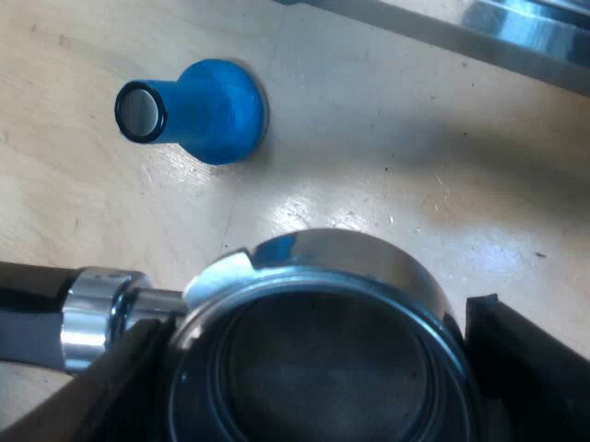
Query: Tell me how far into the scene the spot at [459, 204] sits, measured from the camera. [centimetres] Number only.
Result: 25.5
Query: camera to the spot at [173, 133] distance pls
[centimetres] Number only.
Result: 23.1
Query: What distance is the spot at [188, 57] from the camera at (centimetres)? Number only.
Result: 29.0
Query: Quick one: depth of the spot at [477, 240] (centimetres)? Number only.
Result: 25.5
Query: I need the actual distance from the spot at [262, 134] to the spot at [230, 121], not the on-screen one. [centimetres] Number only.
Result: 1.9
